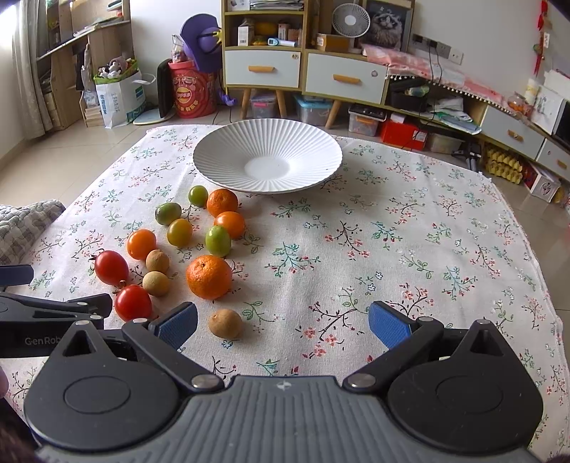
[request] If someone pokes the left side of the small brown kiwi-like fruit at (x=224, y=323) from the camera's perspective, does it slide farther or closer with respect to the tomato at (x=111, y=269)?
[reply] farther
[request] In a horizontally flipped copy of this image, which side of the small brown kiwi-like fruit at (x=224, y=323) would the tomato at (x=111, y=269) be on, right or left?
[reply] right
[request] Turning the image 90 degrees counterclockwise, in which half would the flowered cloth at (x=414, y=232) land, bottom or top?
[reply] top
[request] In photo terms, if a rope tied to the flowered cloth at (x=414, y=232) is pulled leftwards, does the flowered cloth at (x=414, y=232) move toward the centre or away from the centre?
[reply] toward the centre
